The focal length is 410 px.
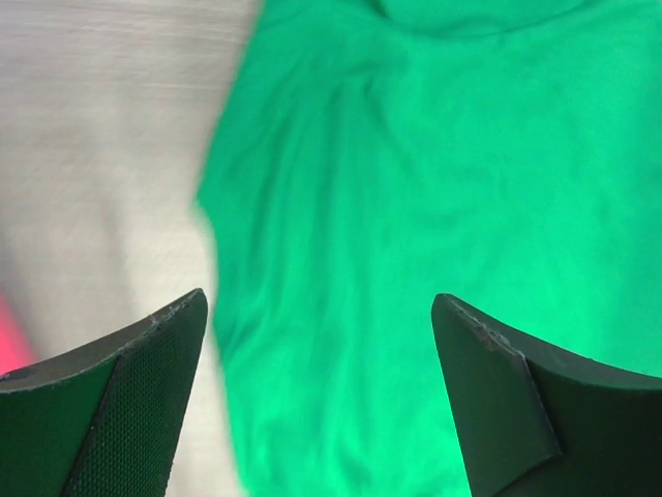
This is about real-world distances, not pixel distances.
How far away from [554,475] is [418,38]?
24.4 cm

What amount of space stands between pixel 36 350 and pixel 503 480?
1.004 feet

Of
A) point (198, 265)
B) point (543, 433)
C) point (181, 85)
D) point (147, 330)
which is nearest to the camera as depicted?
point (543, 433)

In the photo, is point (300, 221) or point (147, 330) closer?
point (147, 330)

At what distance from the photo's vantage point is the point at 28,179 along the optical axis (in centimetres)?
24.6

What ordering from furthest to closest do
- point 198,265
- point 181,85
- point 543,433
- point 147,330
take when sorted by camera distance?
point 198,265 > point 181,85 > point 147,330 > point 543,433

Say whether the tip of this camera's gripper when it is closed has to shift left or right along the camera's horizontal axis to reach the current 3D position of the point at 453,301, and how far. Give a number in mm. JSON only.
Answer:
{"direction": "right", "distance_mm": 43}

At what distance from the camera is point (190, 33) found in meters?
0.233

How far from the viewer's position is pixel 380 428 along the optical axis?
1.083 ft

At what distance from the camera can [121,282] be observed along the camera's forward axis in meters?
0.272

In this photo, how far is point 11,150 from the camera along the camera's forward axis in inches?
9.45

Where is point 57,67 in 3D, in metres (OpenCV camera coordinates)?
(-0.158, -0.105, 0.230)

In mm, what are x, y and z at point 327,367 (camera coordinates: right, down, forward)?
(-3, 87, 305)

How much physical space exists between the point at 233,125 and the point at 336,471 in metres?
0.282

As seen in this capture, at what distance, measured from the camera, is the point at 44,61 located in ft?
0.750

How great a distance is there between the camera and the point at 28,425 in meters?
0.059

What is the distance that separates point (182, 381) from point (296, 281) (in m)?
0.161

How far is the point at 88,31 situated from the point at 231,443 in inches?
11.71

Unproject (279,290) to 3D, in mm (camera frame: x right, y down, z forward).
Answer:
(-36, 27, 283)

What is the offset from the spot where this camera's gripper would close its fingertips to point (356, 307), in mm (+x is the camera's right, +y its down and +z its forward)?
(21, 22, 144)

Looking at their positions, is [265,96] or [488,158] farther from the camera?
[488,158]

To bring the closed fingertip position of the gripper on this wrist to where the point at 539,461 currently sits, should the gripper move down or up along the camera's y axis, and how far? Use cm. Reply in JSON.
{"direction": "down", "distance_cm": 2.2}

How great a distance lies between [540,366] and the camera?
0.081 meters

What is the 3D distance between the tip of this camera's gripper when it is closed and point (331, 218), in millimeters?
129

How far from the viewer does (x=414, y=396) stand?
32.4 cm

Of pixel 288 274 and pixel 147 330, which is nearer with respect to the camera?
pixel 147 330

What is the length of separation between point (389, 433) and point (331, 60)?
11.16 inches
